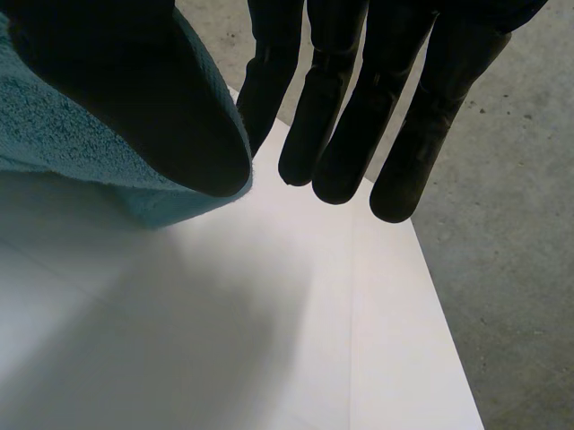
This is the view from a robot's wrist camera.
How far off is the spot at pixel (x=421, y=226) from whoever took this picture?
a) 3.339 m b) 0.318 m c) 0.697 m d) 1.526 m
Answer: c
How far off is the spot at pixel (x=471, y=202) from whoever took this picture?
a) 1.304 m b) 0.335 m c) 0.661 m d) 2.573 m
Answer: c
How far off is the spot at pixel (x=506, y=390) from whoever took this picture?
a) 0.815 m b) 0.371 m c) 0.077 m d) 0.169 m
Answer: a
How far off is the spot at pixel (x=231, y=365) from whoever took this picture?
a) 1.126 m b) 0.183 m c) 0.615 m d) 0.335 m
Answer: b
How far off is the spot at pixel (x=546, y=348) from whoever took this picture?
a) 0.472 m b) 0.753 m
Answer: b
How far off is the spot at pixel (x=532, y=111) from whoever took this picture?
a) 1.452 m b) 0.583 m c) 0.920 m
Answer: b
